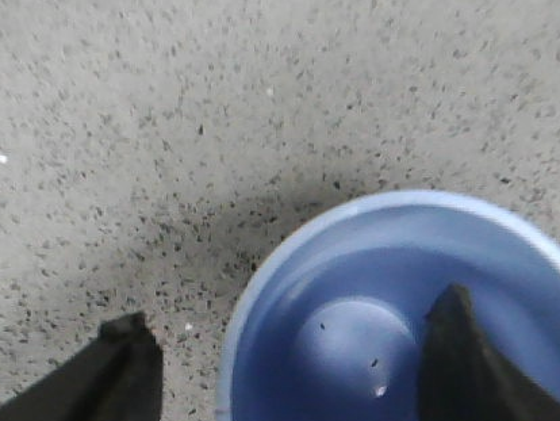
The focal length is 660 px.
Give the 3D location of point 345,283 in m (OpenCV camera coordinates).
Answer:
(0.019, 0.021, 0.188)

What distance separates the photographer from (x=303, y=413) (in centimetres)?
18.7

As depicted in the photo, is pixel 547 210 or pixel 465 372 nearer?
pixel 465 372

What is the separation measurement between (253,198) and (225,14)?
0.071 metres

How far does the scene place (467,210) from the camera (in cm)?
12.9

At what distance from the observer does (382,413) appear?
19.8 centimetres

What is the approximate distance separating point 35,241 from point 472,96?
16.6 centimetres

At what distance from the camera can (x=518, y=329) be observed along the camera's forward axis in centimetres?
15.0

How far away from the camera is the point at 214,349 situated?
22.9 cm

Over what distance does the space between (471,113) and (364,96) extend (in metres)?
0.040

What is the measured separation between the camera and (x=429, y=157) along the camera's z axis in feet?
0.792

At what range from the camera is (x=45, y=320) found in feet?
0.758

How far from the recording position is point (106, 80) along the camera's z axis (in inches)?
9.72

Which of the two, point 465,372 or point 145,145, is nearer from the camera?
point 465,372

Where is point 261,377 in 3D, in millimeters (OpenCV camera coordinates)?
(-4, 39, 157)

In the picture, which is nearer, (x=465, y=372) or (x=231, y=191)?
(x=465, y=372)

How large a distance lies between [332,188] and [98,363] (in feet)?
0.504

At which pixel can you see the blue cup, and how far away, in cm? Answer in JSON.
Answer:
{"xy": [520, 289], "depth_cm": 14.2}
